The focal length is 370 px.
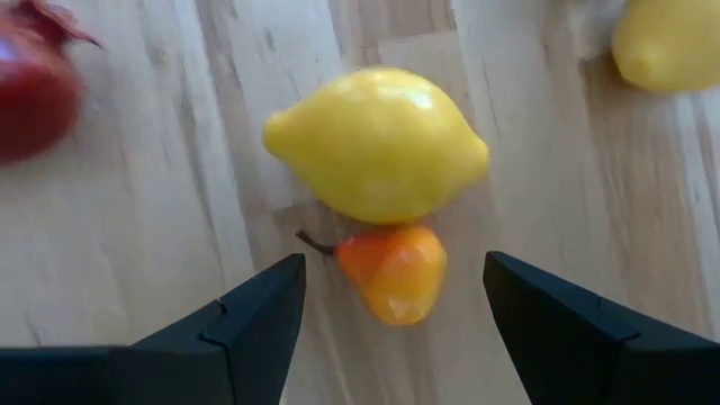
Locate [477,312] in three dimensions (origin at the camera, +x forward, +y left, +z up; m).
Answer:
(0.136, -0.041, -0.041)

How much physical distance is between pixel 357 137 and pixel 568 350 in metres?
0.068

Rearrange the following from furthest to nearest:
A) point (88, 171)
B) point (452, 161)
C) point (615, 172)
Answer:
point (615, 172)
point (88, 171)
point (452, 161)

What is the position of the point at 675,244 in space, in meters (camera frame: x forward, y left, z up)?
(0.146, -0.125, -0.017)

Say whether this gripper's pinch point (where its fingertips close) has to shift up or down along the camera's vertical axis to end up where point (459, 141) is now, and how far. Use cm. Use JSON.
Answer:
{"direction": "up", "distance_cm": 3.5}

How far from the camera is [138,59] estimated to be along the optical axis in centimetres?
12.2

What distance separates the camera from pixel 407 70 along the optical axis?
132 millimetres

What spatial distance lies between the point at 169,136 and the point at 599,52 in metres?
0.163

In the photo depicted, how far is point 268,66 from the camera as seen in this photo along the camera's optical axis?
127 mm

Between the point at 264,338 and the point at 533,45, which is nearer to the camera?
the point at 264,338

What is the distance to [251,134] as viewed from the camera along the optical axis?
0.414 feet

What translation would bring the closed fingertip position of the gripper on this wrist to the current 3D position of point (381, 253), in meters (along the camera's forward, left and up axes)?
(0.000, 0.006, 0.003)

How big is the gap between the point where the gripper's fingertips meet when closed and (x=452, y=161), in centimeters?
3.4

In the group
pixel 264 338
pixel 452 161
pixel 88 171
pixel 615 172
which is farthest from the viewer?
pixel 615 172

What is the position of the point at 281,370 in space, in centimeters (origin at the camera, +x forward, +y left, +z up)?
(8.4, 2.0, -3.9)

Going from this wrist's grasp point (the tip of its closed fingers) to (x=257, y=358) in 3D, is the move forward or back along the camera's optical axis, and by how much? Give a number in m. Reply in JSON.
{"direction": "back", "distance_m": 0.040}

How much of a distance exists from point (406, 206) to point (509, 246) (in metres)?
0.059

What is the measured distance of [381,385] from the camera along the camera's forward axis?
132 millimetres

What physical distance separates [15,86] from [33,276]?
6.5 cm

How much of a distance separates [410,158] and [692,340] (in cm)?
6.5

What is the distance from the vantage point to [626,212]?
0.143m

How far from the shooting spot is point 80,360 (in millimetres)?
34

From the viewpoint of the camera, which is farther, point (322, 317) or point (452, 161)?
point (322, 317)

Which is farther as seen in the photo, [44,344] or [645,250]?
[645,250]

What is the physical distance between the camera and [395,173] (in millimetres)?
96

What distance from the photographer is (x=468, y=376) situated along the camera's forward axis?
136 mm

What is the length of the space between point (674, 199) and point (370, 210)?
0.131 metres
